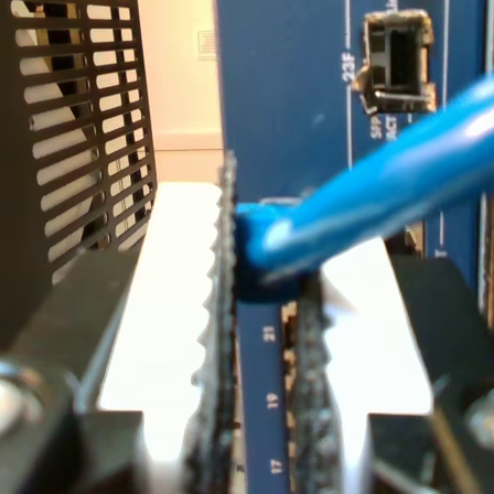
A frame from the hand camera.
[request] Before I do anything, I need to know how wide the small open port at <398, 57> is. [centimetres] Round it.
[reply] Roughly 1 centimetre.
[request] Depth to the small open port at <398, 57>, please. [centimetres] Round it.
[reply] Roughly 11 centimetres.
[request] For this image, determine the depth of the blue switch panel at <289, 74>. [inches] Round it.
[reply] Roughly 4 inches.
